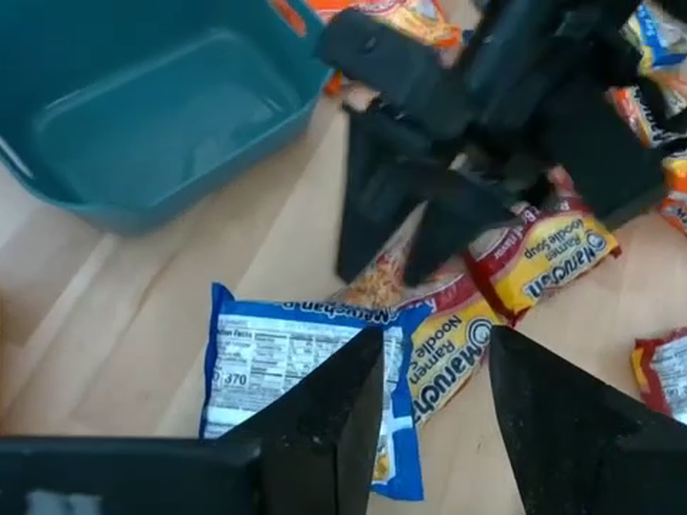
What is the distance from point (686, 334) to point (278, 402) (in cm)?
39.5

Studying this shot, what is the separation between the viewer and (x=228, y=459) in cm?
3.6

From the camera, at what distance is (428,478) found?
12.06 inches

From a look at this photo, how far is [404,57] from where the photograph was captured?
5.89 inches

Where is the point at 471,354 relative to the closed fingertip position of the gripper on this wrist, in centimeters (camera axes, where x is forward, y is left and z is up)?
(19.7, -6.5, -4.5)

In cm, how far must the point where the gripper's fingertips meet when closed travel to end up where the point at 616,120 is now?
13.6

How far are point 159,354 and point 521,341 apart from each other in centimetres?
27.3

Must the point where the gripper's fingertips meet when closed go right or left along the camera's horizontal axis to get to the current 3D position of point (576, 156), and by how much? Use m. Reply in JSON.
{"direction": "right", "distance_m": 0.075}

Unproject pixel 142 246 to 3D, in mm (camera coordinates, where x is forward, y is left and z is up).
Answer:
(334, 137, 7)

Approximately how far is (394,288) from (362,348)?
223 millimetres

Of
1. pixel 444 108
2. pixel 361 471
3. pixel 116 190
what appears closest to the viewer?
pixel 361 471

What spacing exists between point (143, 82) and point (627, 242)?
426 millimetres

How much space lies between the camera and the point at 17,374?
299 mm

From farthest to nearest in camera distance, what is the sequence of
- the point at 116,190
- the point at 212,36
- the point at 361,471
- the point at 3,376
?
the point at 212,36 → the point at 116,190 → the point at 3,376 → the point at 361,471

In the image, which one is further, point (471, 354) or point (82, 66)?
point (82, 66)

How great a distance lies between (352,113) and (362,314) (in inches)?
4.89

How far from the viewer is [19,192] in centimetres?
33.5

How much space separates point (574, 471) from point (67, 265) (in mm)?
339

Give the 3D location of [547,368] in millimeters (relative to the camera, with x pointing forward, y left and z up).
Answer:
(78, -36, -20)

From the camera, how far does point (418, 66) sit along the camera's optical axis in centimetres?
14.8

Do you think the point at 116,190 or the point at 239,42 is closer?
the point at 116,190

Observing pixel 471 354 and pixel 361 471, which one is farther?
pixel 471 354

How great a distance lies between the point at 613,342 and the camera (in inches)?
14.07

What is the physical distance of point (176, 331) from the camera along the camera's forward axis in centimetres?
31.8

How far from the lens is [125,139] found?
1.166 feet

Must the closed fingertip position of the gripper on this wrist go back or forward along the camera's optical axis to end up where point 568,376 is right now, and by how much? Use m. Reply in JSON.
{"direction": "back", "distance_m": 0.034}

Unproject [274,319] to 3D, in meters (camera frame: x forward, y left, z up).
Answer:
(0.274, 0.039, -0.036)
